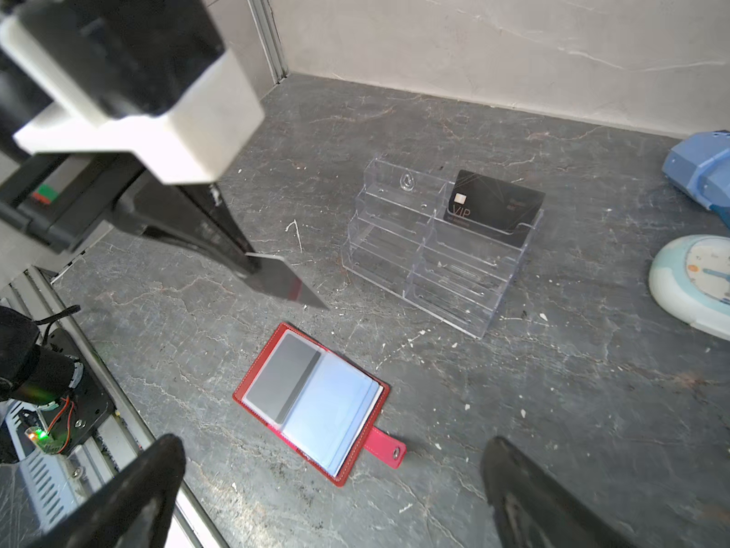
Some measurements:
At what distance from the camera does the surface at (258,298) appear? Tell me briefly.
0.432 meters from the camera.
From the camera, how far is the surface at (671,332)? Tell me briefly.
Approximately 0.341 meters.
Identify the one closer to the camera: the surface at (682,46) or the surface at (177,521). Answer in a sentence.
The surface at (177,521) is nearer the lens.
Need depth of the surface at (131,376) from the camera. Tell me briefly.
Depth: 0.393 meters.
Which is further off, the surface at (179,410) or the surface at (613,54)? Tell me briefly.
Looks like the surface at (613,54).
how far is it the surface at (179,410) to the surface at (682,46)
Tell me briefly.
Looks like 0.770 meters.
